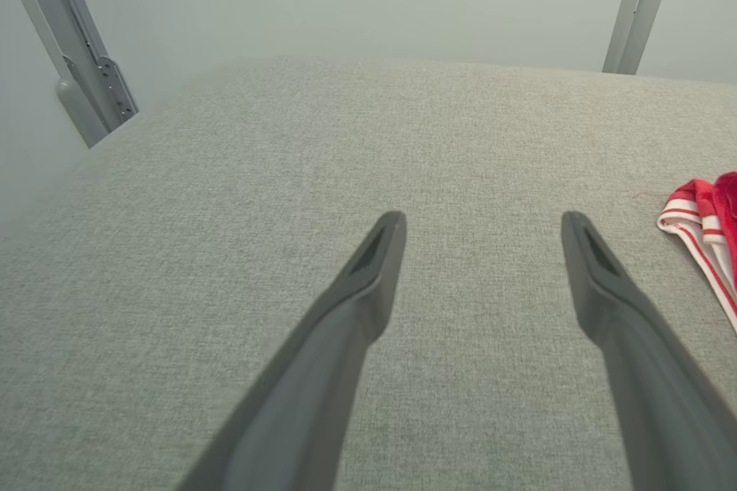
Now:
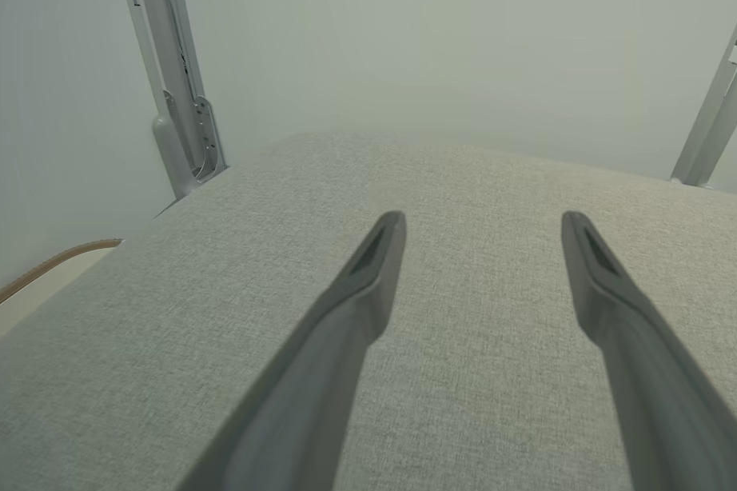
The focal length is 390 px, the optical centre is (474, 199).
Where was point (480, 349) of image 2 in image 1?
[425, 201]
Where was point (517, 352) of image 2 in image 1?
[459, 198]
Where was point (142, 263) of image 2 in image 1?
[76, 185]
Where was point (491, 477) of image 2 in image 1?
[445, 286]
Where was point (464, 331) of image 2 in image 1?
[409, 190]
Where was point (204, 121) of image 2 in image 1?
[113, 83]
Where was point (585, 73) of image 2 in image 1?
out of view
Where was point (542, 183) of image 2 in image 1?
[472, 75]
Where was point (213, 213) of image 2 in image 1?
[141, 135]
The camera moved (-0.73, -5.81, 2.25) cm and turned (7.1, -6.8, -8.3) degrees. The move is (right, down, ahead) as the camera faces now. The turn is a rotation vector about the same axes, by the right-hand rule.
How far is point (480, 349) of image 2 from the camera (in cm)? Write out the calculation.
Same point in image 1: (425, 201)
Lens distortion: small
Corrected for the turn = (425, 201) rotated by (-7.1, 6.8, 8.3) degrees = (468, 246)
Disparity in y = 246 − 349 = -103 px
Pixels from centre = 246 − 199 = 47 px
Depth = (focal length × move down − pixels from centre × move ahead) / disparity = (390 × (-5.81) − 47 × 2.25) / (-103) = (-2265.9 − 105.75) / (-103) = -2371.65 / (-103) = 23.0 cm
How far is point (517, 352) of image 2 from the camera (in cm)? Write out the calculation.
Same point in image 1: (459, 198)
Lens distortion: small
Corrected for the turn = (459, 198) rotated by (-7.1, 6.8, 8.3) degrees = (502, 248)
Disparity in y = 248 − 352 = -104 px
Pixels from centre = 248 − 199 = 49 px
Depth = (focal length × move down − pixels from centre × move ahead) / disparity = (390 × (-5.81) − 49 × 2.25) / (-104) = (-2265.9 − 110.25) / (-104) = -2376.15 / (-104) = 22.8 cm
